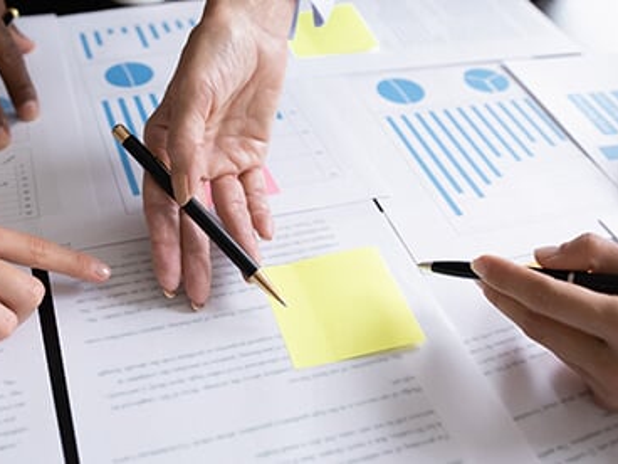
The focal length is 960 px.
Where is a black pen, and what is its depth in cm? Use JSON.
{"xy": [585, 281], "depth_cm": 47.4}
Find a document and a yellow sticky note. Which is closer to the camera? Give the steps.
Document: at (464, 158), depth ~ 61.3 cm
Yellow sticky note: at (341, 308), depth ~ 50.8 cm
Depths: 50.8 < 61.3
Closer: yellow sticky note
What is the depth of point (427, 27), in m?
0.746
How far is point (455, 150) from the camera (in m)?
0.621
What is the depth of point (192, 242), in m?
0.516
